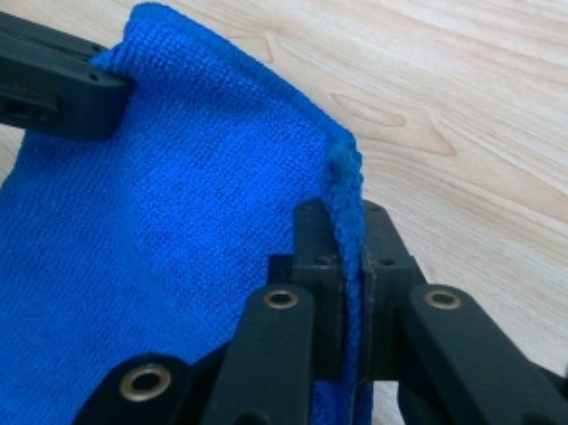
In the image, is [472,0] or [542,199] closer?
[542,199]

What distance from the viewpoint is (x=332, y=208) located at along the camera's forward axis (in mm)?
91

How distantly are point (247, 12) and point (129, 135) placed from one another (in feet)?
0.466

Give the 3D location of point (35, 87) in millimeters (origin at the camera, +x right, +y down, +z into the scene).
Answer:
(-66, -33, 112)

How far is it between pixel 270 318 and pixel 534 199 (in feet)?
0.444

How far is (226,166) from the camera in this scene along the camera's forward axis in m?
0.117

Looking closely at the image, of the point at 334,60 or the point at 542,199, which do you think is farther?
the point at 334,60

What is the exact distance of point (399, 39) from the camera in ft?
0.665

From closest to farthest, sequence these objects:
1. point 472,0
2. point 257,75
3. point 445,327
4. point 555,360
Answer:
point 445,327, point 257,75, point 555,360, point 472,0

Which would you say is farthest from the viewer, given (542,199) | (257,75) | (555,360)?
(542,199)

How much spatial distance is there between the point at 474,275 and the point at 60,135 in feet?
0.469

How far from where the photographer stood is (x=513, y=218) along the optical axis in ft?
0.505

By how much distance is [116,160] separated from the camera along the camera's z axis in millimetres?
123

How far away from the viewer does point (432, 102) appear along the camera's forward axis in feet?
0.600

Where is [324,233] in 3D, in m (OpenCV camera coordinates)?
(0.009, 0.004, 0.088)

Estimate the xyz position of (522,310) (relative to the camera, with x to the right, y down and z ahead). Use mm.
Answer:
(81, 33, 139)

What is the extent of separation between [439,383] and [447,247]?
10.4cm

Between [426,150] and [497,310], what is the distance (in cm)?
6.9

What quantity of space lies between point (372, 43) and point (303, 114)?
11.8 centimetres

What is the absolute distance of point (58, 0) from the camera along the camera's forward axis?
253mm

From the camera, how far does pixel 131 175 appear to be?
0.396 ft

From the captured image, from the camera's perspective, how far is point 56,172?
0.126 m

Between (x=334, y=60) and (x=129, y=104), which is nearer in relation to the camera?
(x=129, y=104)
